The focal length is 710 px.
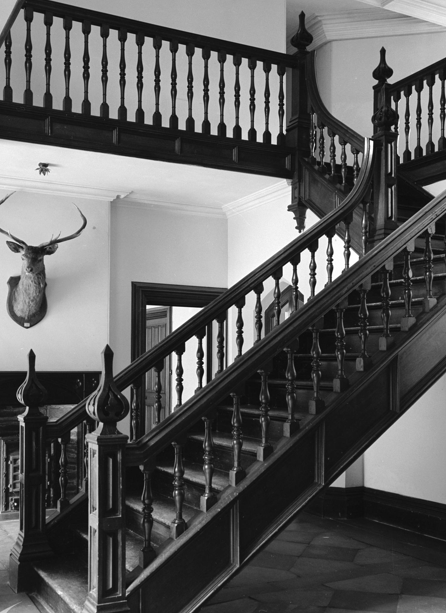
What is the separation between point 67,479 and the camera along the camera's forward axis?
6.56 metres

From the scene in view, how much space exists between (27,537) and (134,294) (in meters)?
3.92

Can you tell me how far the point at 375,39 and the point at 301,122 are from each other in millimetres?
2969

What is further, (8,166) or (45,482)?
(8,166)

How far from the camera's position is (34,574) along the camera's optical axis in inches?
178

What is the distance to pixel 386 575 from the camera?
4.95m

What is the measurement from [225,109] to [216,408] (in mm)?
4169

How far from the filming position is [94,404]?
349 centimetres

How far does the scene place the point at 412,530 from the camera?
249 inches

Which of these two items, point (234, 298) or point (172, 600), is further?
point (234, 298)

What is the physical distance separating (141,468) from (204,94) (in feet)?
12.4

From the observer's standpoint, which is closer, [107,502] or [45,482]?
[107,502]

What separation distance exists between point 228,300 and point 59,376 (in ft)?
11.2

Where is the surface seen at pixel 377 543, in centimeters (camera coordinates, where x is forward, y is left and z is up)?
(585, -128, -198)

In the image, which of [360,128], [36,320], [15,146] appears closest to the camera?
[15,146]

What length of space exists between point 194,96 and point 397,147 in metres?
2.50

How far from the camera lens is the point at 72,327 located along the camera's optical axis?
765 cm

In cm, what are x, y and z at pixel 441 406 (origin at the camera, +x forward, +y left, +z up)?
(620, -193, -88)

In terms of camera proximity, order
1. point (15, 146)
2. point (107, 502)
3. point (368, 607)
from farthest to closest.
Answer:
point (15, 146) → point (368, 607) → point (107, 502)

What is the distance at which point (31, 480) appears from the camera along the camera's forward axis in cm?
464

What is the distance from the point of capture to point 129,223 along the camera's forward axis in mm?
8176

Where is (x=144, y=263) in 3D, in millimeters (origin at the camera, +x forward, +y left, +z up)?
(8235, 917, 500)

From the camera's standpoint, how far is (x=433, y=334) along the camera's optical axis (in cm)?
445
